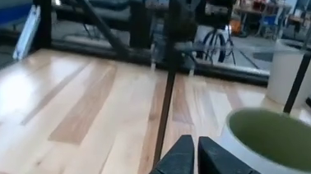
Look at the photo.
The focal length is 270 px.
> Is the pale mug at (283, 149) inside 40 centimetres of the manipulator's finger tips?
Yes
